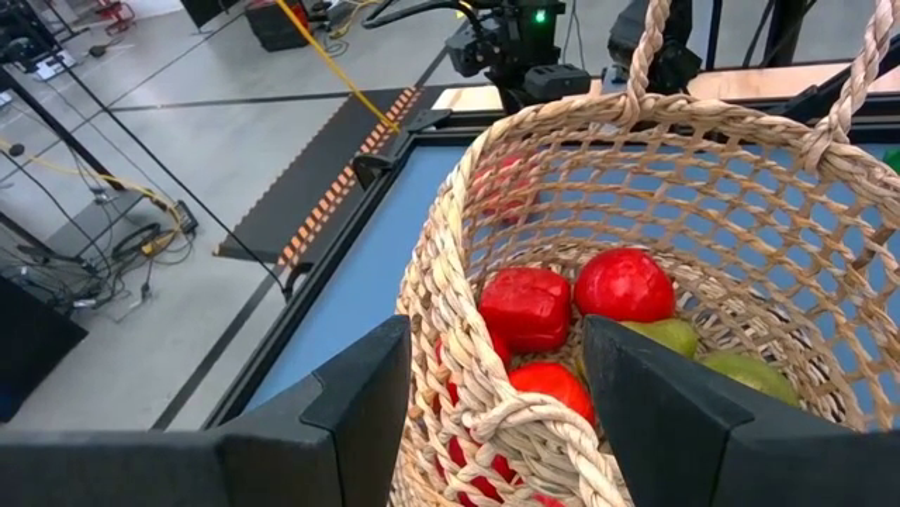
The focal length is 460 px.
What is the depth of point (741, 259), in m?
0.358
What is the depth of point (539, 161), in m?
0.363
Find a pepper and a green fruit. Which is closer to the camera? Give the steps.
Pepper: at (526, 296), depth ~ 39.0 cm
Green fruit: at (748, 371), depth ~ 29.5 cm
Depths: 29.5 < 39.0
Closer to the camera: green fruit
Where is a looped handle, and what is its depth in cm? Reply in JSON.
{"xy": [833, 127], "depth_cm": 25.0}
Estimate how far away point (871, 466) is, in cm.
3.9
